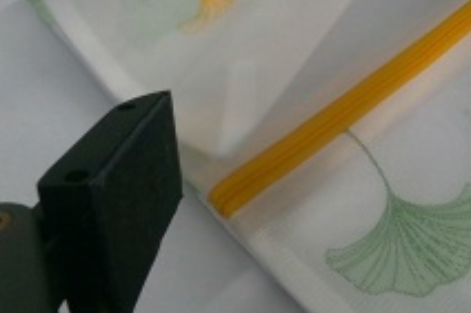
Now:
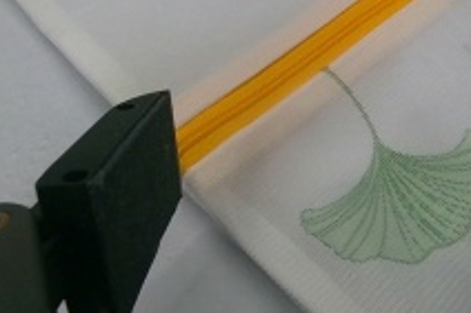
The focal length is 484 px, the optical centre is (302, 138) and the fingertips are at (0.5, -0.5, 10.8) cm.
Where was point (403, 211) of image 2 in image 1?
[412, 252]
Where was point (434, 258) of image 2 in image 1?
[438, 292]
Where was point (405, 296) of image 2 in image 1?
out of view
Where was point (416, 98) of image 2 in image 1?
[423, 156]
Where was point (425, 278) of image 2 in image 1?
[431, 308]
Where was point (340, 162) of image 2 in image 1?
[359, 210]
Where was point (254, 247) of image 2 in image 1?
[286, 280]
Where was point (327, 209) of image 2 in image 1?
[348, 249]
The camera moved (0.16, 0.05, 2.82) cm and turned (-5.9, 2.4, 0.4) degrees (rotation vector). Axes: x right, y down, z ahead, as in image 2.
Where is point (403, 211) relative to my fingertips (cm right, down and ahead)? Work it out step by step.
Match in image 1: (412, 252)
Lens distortion: small
With the camera's turn undone = (412, 252) rotated by (5.9, -2.4, -0.4) degrees = (390, 199)
Shift in x = 390 - 403 = -13 px
Pixels from centre = 390 - 302 = 88 px
Depth = (focal length * move right - pixels from centre * move ahead) / shift = (484 * 0.16 - 88 * 2.82) / (-13) = (77.44 - 248.16) / (-13) = -170.72 / (-13) = 13.1 cm
Right of the camera = (x - centre x) * depth / focal length = (403 - 302) * 13.1 / 484 = 2.7 cm
Down from the camera = (y - centre y) * depth / focal length = (211 - 138) * 13.1 / 484 = 2.0 cm
Offset = (right, down, depth) - fingertips = (2.7, 2.0, 13.1) - (0.5, -0.5, 10.8) = (2.2, 2.5, 2.3) cm
Would the fingertips close on that exact spot? no
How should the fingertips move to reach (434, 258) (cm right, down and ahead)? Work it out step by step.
Match in image 1: (438, 292)
Lens distortion: small
With the camera's turn undone = (438, 292) rotated by (5.9, -2.4, -0.4) degrees = (414, 237)
Shift in y = 237 - 258 = -21 px
Pixels from centre = 237 - 138 = 99 px
Depth = (focal length * move down - pixels from centre * move ahead) / shift = (484 * 0.05 - 99 * 2.82) / (-21) = (24.2 - 279.18) / (-21) = -254.98 / (-21) = 12.1 cm
Right of the camera = (x - centre x) * depth / focal length = (434 - 302) * 12.1 / 484 = 3.3 cm
Down from the camera = (y - centre y) * depth / focal length = (258 - 138) * 12.1 / 484 = 3.0 cm
Offset = (right, down, depth) - fingertips = (3.3, 3.0, 12.1) - (0.5, -0.5, 10.8) = (2.8, 3.5, 1.3) cm
Would the fingertips close on that exact spot? no
